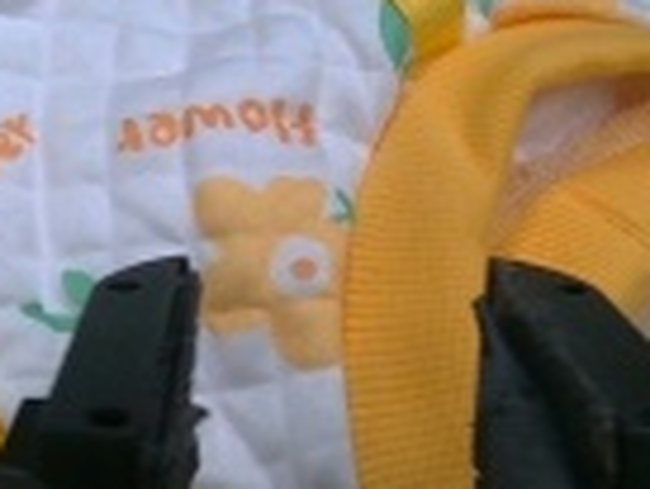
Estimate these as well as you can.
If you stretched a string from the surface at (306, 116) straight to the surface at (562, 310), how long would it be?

70mm

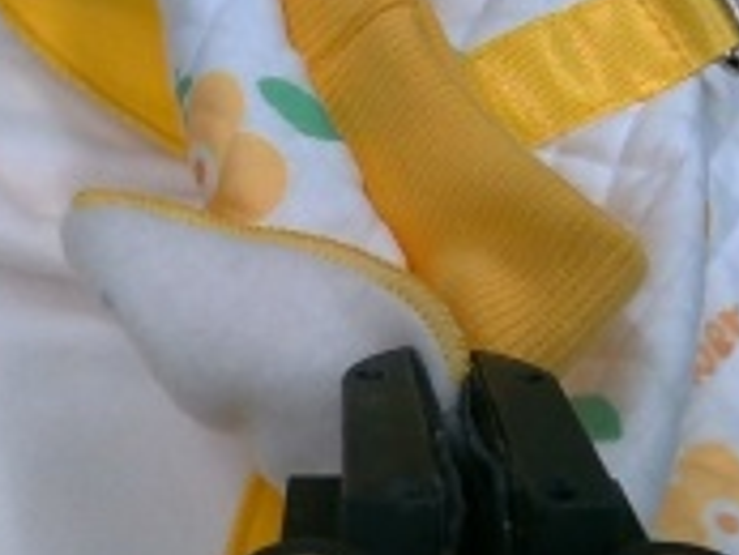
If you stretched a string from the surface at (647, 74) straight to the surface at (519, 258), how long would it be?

71mm

